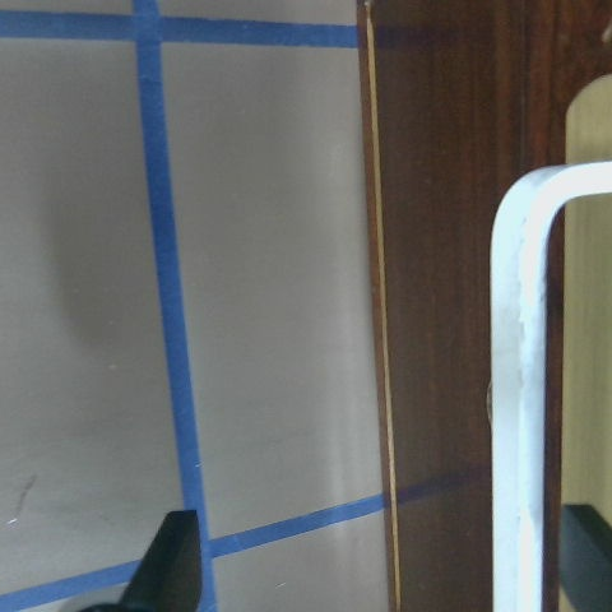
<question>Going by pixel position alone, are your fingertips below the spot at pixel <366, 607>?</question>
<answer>no</answer>
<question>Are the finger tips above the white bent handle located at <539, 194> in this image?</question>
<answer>no</answer>
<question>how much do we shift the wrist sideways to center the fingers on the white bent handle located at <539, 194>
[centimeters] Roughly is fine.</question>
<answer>right: 4 cm</answer>
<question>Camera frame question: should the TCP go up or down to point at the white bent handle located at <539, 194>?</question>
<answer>up</answer>
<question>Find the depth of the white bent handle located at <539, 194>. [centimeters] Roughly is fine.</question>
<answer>16 cm</answer>
